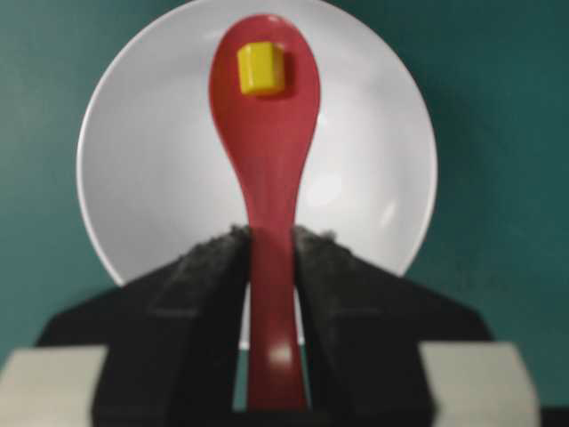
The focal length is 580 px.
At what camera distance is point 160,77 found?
0.277 metres

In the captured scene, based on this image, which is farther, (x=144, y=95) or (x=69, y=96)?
(x=69, y=96)

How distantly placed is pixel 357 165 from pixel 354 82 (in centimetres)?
4.3

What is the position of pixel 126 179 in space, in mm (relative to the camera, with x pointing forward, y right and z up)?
(281, -75, 21)

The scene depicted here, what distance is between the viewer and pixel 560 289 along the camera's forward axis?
1.034 ft

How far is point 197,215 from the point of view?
0.307 m

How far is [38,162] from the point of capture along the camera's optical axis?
0.331 metres

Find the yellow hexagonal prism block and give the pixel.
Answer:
(260,69)

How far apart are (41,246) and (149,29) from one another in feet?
0.490

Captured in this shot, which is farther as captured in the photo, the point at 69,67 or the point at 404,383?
the point at 69,67

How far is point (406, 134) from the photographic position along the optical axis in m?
0.263

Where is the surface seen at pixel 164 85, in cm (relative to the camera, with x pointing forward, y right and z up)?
(28.2, -5.7, 6.6)

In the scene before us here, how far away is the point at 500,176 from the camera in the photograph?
31.4 cm

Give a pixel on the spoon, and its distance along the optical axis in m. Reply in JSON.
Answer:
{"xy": [266, 160], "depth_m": 0.170}

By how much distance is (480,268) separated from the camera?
31.7 cm

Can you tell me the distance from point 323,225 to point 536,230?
11.7 centimetres

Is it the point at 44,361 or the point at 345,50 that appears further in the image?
the point at 345,50

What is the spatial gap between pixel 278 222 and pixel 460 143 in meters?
0.183

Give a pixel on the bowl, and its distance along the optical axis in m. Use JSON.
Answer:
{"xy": [373, 178], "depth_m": 0.290}

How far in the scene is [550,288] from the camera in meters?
0.315
